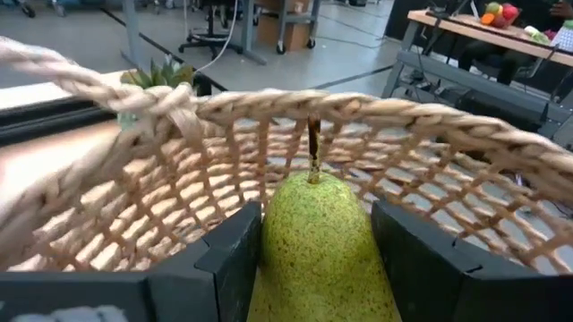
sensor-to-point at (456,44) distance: 2.40 m
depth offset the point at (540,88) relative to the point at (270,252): 2.18 m
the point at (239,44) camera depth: 3.06 m
